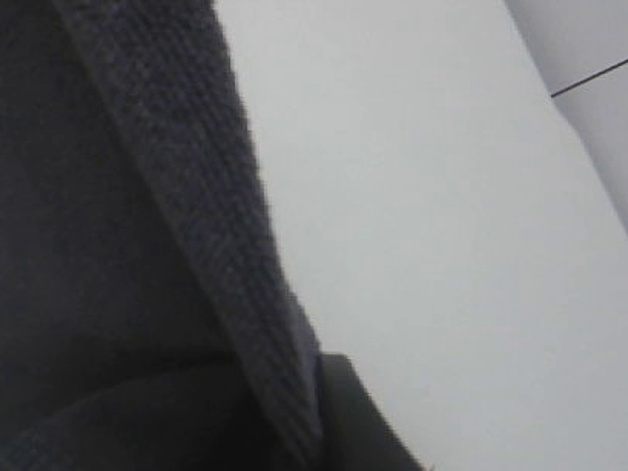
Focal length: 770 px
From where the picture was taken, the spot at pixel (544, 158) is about 724 millimetres away.
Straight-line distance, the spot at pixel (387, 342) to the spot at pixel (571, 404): 223 millimetres.
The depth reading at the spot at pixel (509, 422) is 571 millimetres.
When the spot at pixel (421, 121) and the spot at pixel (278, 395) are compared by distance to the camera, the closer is the spot at pixel (278, 395).
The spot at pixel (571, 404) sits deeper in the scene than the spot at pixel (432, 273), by 85 millimetres.
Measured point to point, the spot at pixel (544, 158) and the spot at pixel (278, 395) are 673 millimetres apart.
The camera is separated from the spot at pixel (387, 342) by 502 millimetres.
